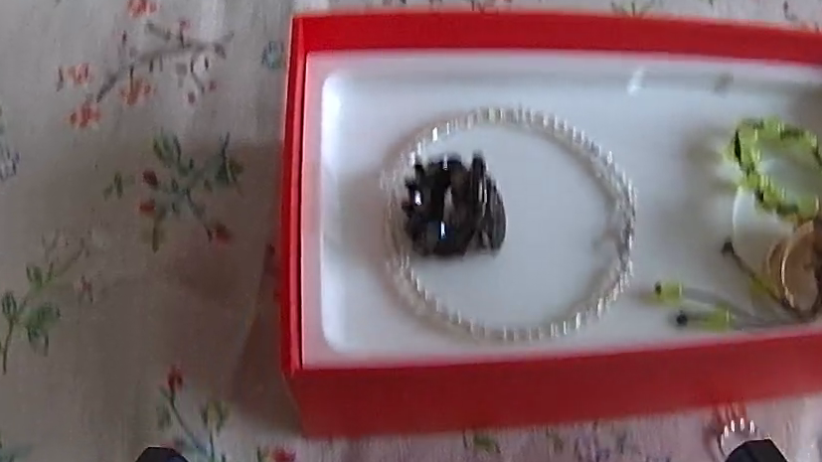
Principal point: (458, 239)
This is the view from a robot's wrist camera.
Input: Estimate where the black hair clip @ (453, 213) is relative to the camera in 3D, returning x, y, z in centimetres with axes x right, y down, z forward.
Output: (-0.2, -0.6, 16.6)
